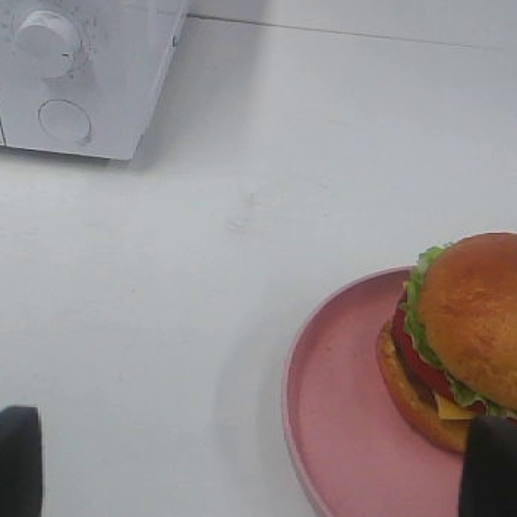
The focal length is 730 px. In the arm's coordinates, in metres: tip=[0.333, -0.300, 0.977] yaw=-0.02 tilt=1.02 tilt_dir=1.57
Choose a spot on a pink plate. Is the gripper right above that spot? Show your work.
Pink plate: pixel (378, 491)
Spot straight below the gripper: below the picture
Offset right in the picture ≈ 0.058 m
Offset up in the picture ≈ 0.089 m
Picture right, in the arm's axes = (cos(yaw), sin(yaw)) = (cos(-0.02), sin(-0.02)) = (1.000, -0.020)
Picture up, in the arm's axes = (-sin(yaw), cos(yaw)) = (0.020, 1.000)
Move = offset right × picture right + offset up × picture up = 0.058 × (1.000, -0.020) + 0.089 × (0.020, 1.000) = (0.060, 0.088) m
Target = tip + move = (0.333, -0.300) + (0.060, 0.088) = (0.393, -0.212) m
Length of the move = √(0.060² + 0.088²) = 0.107 m
Lined up (within 0.02 m)? 0.107 ≥ 0.02, so no
